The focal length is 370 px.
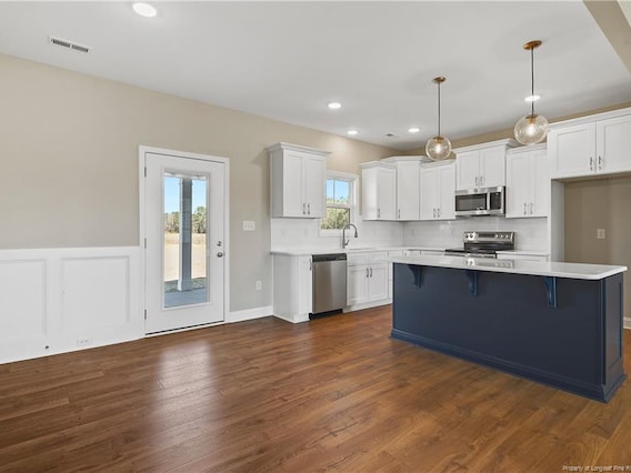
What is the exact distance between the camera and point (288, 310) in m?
4.90

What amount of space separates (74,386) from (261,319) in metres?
2.39

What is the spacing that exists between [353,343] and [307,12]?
302cm

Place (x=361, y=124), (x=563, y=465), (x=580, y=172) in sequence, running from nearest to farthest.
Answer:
(x=563, y=465), (x=580, y=172), (x=361, y=124)

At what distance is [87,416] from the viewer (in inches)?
95.4

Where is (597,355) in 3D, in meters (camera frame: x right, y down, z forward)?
(1.99, 0.84, 2.56)

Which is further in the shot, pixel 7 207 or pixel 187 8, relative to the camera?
pixel 7 207

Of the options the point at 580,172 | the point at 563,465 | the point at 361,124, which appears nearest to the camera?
the point at 563,465

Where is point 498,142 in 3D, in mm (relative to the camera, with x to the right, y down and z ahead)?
(2598, -1332, 5199)

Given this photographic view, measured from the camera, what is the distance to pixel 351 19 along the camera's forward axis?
274cm

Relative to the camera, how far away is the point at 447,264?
3233mm

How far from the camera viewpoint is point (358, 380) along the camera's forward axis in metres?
2.93

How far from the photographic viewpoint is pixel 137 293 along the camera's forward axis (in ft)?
13.4

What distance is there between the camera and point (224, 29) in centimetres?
293

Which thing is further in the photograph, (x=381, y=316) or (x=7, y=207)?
(x=381, y=316)

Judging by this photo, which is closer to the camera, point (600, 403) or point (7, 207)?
point (600, 403)

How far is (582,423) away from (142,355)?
353cm

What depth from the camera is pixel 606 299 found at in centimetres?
259

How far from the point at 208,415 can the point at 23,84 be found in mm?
3388

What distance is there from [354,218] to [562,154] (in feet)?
10.1

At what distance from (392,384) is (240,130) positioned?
3.62 metres

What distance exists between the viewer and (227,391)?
277cm

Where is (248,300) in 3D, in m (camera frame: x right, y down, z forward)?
(-0.89, 0.85, 4.98)
